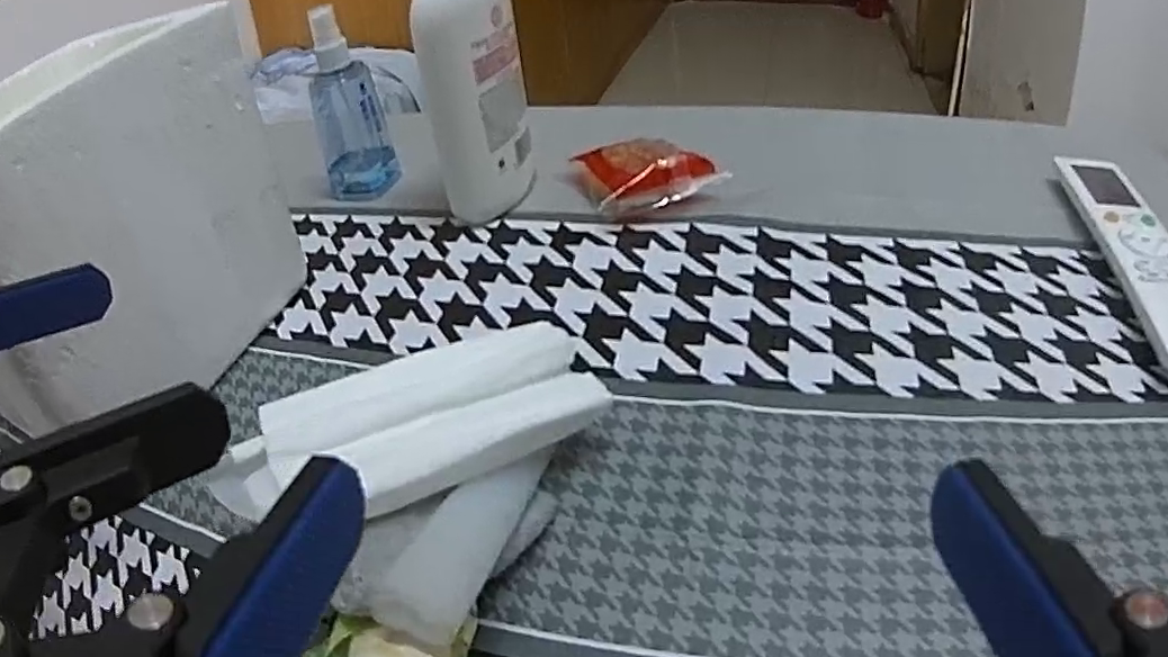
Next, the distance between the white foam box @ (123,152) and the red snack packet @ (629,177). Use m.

0.254

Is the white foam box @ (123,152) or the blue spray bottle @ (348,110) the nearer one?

white foam box

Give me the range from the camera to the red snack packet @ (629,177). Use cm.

37.1

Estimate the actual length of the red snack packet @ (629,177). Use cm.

7.3

